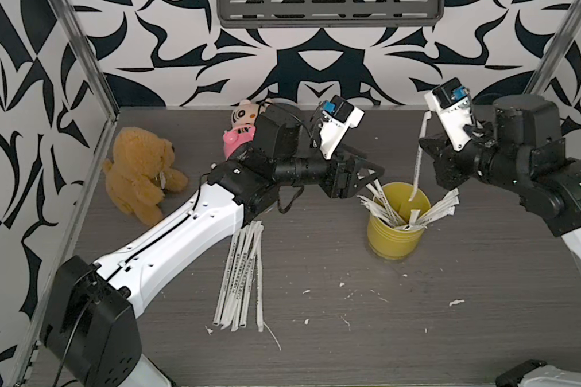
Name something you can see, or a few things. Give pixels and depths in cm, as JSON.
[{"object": "brown teddy bear", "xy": [139, 171], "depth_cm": 88.5}]
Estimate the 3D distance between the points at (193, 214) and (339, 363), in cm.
48.3
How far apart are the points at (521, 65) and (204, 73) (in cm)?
85.1
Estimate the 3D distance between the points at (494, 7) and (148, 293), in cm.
98.1
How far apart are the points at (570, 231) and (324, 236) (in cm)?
58.0
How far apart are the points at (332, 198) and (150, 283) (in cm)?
29.9
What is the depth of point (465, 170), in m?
0.594
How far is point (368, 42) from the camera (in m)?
1.115
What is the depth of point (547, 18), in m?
1.055
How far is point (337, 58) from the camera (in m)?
1.149
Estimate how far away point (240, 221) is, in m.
0.567
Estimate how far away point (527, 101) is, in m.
0.497
